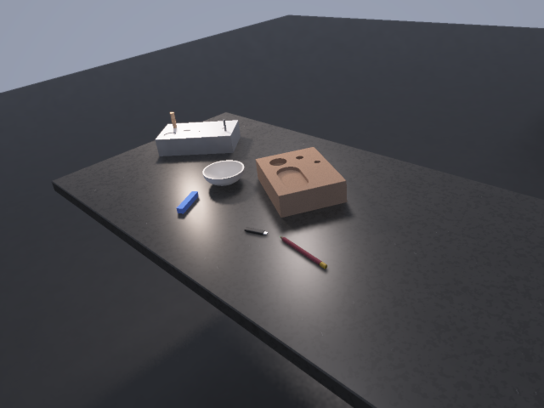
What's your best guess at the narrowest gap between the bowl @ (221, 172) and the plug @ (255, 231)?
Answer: Around 6.7 inches.
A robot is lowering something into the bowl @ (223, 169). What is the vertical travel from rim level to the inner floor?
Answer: Around 1.2 inches.
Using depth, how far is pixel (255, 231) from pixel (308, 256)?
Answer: Around 5.2 inches.
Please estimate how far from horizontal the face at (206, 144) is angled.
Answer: Around 90°.
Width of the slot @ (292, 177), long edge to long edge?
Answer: Around 2.0 inches.
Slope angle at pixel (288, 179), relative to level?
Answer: Around 1°.
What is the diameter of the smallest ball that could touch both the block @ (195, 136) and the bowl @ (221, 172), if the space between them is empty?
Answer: Around 4.5 inches.
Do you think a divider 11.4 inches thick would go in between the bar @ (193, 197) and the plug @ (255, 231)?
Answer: No.
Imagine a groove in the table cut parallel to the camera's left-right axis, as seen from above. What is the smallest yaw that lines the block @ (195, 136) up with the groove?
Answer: Around 7°.
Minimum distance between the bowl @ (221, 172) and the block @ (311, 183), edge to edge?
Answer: Around 1.1 inches.
